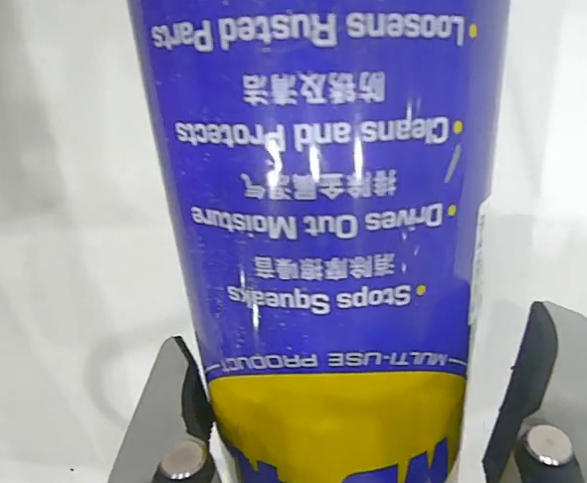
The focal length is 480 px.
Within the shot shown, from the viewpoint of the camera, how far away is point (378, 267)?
0.077 meters

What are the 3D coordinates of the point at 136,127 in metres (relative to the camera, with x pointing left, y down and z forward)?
(0.043, -0.030, 0.147)

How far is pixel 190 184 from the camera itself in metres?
0.084

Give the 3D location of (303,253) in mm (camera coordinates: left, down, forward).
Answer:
(-1, 3, 78)

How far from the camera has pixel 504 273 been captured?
0.443ft

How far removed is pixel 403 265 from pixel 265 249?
0.073 feet

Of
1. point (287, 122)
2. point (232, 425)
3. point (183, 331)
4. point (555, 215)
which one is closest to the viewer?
point (287, 122)

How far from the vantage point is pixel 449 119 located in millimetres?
74

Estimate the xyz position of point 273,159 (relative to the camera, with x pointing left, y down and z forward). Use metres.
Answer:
(0.003, -0.012, 0.075)

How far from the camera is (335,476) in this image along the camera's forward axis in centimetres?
8.8

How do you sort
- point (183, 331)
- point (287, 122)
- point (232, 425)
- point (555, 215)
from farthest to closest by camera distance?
point (183, 331) → point (555, 215) → point (232, 425) → point (287, 122)

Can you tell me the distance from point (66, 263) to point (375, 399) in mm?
126

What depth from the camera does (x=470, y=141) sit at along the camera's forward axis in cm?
7.7

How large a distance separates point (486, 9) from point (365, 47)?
0.022m

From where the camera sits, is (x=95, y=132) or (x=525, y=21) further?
(x=95, y=132)

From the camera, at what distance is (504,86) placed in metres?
0.119

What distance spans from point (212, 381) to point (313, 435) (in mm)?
24

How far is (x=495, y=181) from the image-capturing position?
0.127 m

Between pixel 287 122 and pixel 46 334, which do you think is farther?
pixel 46 334

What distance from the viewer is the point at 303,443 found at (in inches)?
3.44

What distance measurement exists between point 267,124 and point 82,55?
0.092m

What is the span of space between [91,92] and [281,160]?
0.094 m

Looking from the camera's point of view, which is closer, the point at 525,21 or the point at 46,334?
the point at 525,21
